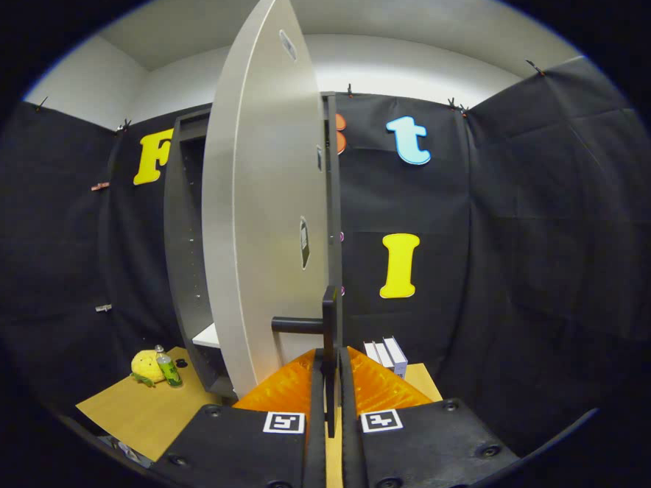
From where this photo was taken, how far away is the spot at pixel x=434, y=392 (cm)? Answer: 56.5 cm from the camera.
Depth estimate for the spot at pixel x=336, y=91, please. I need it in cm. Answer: It's about 85.8 cm away.
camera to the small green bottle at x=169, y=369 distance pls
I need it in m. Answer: The camera is 0.544 m from the small green bottle at x=169, y=369.
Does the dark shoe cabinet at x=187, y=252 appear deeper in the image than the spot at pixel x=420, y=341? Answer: Nope
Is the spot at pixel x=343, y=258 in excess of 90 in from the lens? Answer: Nope
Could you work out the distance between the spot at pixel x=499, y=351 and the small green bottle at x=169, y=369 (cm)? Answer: It comes to 120.7 cm.
